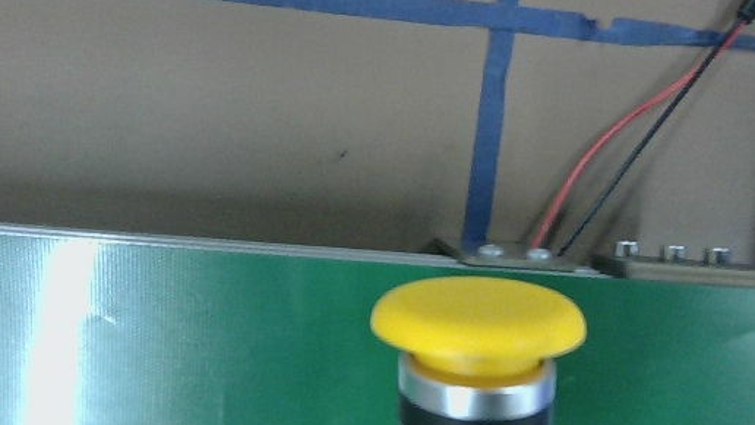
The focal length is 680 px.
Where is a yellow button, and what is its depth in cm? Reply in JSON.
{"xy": [476, 330], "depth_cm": 13.2}
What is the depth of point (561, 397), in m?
0.205
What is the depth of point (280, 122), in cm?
25.9
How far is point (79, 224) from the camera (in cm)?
25.9
